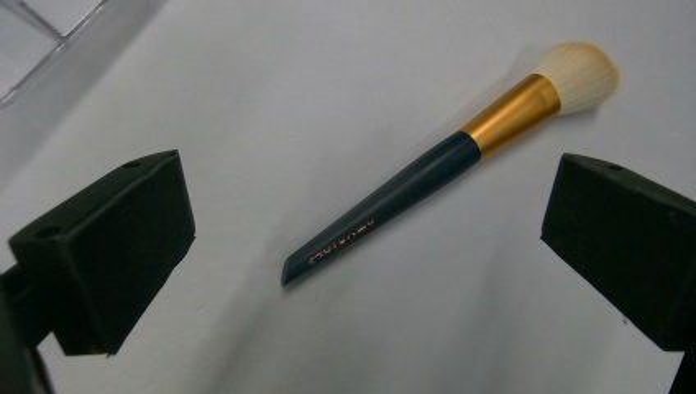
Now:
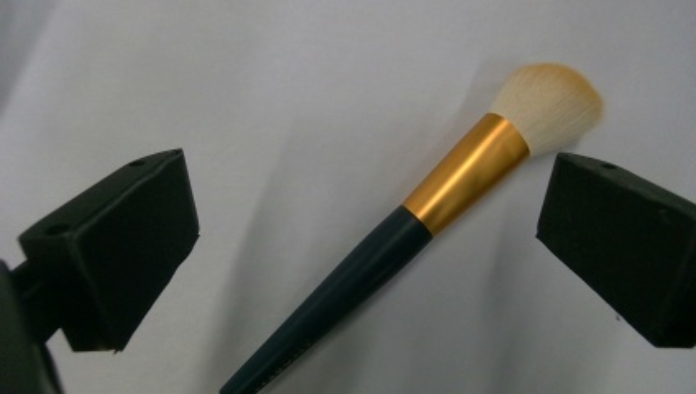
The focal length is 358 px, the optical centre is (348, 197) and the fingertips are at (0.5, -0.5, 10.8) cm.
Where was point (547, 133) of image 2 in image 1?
[575, 91]
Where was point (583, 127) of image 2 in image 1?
[604, 91]
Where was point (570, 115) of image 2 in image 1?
[594, 79]
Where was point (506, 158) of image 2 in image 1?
[542, 106]
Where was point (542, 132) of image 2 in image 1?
[572, 89]
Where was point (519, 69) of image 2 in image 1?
[556, 45]
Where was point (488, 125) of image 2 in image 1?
[529, 82]
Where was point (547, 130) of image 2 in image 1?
[576, 89]
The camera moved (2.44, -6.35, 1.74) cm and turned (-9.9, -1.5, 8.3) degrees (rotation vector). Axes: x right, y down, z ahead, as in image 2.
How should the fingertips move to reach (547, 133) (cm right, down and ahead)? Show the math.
Match in image 1: (575, 91)
Lens distortion: small
Corrected for the turn = (575, 91) rotated by (9.9, 1.5, -8.3) degrees = (583, -20)
Shift in y = -20 - 133 = -153 px
Pixels from centre = -20 - 197 = -217 px
Depth = (focal length × move down - pixels from centre × move ahead) / shift = (358 × (-6.35) - (-217) × 1.74) / (-153) = (-2273.3 - (-377.58)) / (-153) = -1895.72 / (-153) = 12.4 cm
Right of the camera = (x - centre x) × depth / focal length = (547 - 348) × 12.4 / 358 = 6.9 cm
Down from the camera = (y - centre y) × depth / focal length = (133 - 197) × 12.4 / 358 = -2.2 cm
From the fingertips = (right, down, depth) - fingertips = (6.9, -2.2, 12.4) - (0.5, -0.5, 10.8) = (6.4, -1.7, 1.6) cm
Between the fingers? no
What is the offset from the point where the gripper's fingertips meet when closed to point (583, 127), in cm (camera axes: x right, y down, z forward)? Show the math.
Match in image 1: (604, 91)
Lens distortion: small
Corrected for the turn = (604, 91) rotated by (9.9, 1.5, -8.3) degrees = (615, -25)
Shift in y = -25 - 127 = -152 px
Pixels from centre = -25 - 197 = -222 px
Depth = (focal length × move down - pixels from centre × move ahead) / shift = (358 × (-6.35) - (-222) × 1.74) / (-152) = (-2273.3 - (-386.28)) / (-152) = -1887.02 / (-152) = 12.4 cm
Right of the camera ≈ 8.3 cm
Down from the camera ≈ -2.5 cm
From the fingertips = (right, down, depth) - fingertips = (8.3, -2.5, 12.4) - (0.5, -0.5, 10.8) = (7.8, -2.0, 1.6) cm
Between the fingers? no
